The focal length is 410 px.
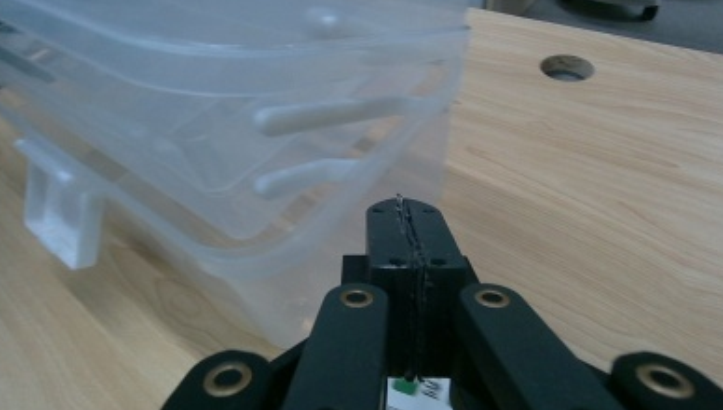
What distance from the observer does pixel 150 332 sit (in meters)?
0.25

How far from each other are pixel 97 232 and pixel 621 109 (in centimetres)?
40.2

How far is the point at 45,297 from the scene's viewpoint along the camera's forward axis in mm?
276

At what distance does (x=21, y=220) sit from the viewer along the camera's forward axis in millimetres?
330

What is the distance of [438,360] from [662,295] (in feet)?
0.71

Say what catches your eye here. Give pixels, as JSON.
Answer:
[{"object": "bins", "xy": [231, 123]}]

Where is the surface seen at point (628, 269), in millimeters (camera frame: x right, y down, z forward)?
(164, 39, 244)

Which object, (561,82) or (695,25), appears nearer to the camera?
(561,82)

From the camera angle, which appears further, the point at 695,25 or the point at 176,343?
the point at 695,25

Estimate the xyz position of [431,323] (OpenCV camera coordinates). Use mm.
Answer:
(14, 24, 82)

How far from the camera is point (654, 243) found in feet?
0.83

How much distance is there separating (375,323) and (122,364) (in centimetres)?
23.6

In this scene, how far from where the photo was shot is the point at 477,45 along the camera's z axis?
0.44 m

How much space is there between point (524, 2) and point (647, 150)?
5.485ft

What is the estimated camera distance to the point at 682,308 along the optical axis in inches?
8.84

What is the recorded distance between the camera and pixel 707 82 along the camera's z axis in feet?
1.16

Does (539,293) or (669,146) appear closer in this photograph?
(539,293)

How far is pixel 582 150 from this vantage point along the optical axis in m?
0.32
